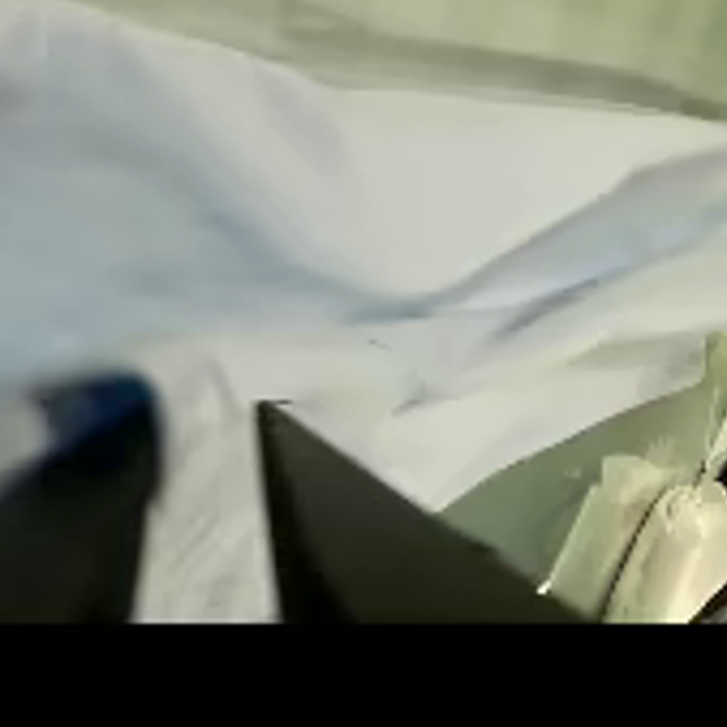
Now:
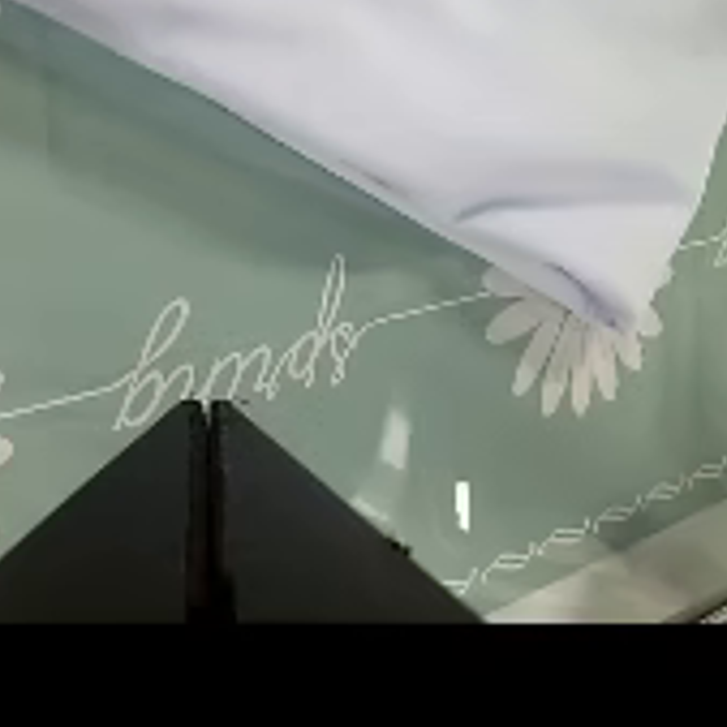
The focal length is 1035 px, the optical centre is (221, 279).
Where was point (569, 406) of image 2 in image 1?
out of view
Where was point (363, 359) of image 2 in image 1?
out of view
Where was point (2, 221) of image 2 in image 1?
out of view
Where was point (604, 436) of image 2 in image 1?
out of view
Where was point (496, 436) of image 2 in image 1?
out of view
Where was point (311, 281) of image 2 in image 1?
out of view
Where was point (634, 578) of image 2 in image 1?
out of view
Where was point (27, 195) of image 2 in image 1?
out of view
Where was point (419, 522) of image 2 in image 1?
out of view
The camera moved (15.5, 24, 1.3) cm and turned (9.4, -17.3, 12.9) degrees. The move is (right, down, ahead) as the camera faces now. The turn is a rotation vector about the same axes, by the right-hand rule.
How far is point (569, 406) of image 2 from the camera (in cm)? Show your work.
Match in image 1: out of view, so can't triangulate
Depth by eye ~ 43.2 cm
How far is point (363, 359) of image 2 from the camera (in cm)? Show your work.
Match in image 1: out of view, so can't triangulate
Depth by eye ~ 36.5 cm
